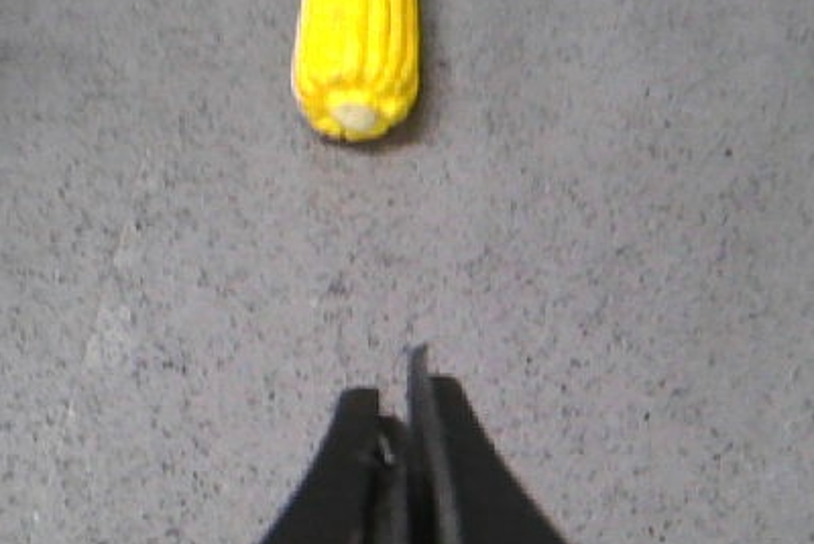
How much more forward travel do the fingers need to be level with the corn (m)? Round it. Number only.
0.30
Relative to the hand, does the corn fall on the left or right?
left
